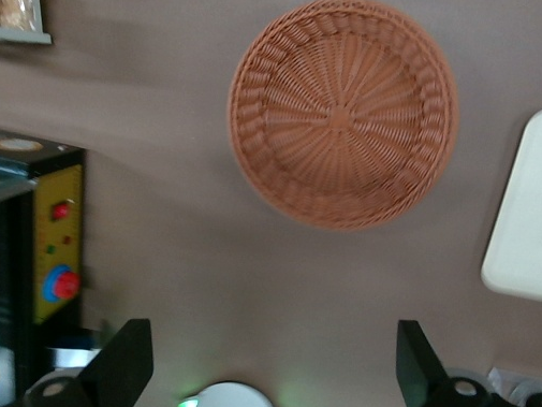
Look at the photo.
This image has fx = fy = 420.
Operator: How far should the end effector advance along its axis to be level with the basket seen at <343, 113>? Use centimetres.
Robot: 42.8
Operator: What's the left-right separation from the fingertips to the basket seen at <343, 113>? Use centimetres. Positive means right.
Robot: +6.3
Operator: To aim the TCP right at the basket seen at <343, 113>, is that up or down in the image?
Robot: up
